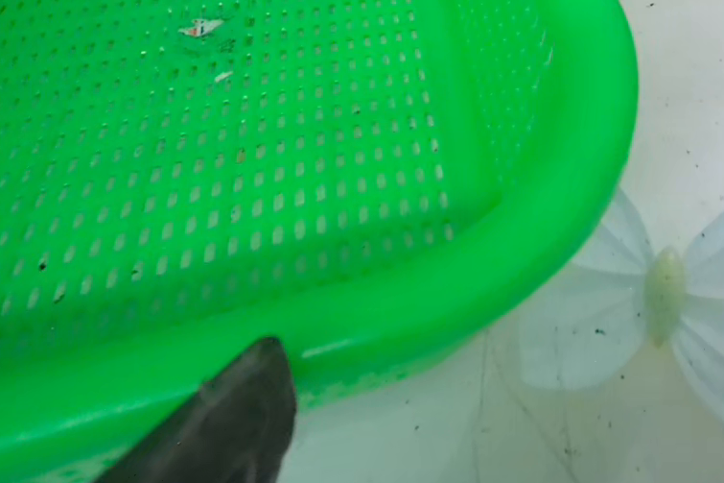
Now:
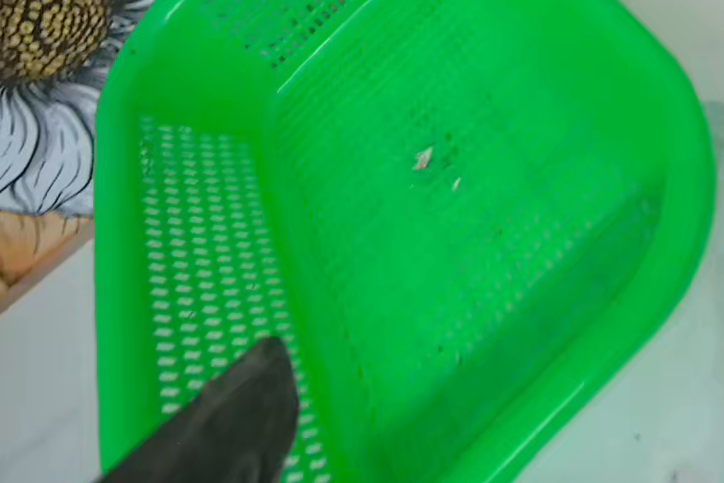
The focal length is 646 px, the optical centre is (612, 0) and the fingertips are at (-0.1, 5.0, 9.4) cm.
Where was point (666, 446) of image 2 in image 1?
out of view
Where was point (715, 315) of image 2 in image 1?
[467, 426]
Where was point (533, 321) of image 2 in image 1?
[204, 292]
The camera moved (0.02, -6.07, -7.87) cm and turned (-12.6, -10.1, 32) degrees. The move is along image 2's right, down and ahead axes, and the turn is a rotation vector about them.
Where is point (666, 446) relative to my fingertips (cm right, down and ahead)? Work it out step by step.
Same point in image 1: out of view, so can't triangulate
Estimated depth ≈ 26.4 cm
Right of the camera ≈ 2.2 cm
Down from the camera ≈ 16.9 cm
Offset = (right, down, depth) - fingertips = (2.2, 16.9, 26.4) - (-0.1, 5.0, 9.4) = (2.3, 11.9, 17.0) cm
Between the fingers? no
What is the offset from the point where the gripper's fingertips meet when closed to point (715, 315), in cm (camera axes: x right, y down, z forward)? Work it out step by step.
Same point in image 1: (467, 426)
Lens distortion: small, but non-square pixels can throw off triangulation
Estimated depth ≈ 28.0 cm
Right of the camera ≈ 4.5 cm
Down from the camera ≈ 12.7 cm
Offset = (right, down, depth) - fingertips = (4.5, 12.7, 28.0) - (-0.1, 5.0, 9.4) = (4.6, 7.7, 18.6) cm
Between the fingers? no
